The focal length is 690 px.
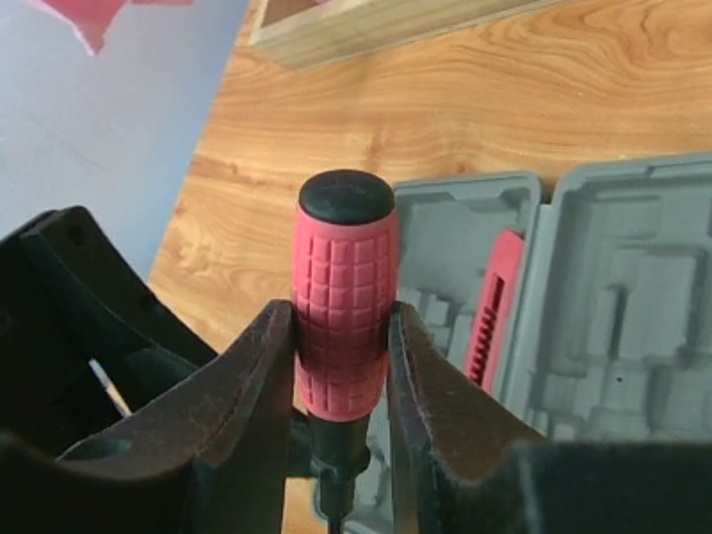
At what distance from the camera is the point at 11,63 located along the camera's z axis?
68.0 cm

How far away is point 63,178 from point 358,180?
2.204ft

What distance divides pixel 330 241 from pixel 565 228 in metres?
0.218

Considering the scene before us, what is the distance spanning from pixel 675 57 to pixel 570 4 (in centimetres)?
8.6

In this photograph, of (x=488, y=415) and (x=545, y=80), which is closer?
(x=488, y=415)

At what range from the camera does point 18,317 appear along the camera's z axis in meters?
0.212

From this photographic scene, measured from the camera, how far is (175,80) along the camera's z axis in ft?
2.520

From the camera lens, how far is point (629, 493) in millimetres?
32

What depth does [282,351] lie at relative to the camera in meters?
0.123

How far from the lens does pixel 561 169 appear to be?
359mm

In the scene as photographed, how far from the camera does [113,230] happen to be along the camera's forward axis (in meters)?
0.764

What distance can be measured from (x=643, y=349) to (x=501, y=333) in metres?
0.075

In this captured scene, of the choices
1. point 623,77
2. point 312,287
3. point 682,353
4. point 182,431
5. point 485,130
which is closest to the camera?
point 182,431

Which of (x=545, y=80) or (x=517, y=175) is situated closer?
(x=517, y=175)

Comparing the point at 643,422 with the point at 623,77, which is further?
the point at 623,77

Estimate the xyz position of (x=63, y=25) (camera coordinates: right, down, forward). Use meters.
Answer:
(-0.299, -0.247, 0.698)

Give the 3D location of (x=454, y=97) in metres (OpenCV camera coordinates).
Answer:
(0.064, -0.110, 0.442)

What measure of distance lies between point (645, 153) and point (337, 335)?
239 mm

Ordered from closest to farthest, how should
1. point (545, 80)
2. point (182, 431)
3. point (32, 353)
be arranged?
point (182, 431), point (32, 353), point (545, 80)

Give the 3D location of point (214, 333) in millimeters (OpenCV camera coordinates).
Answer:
(-121, 56, 600)

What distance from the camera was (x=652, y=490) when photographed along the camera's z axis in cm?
3.2

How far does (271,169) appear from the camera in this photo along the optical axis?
1.981ft

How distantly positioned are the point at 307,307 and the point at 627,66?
27.5cm
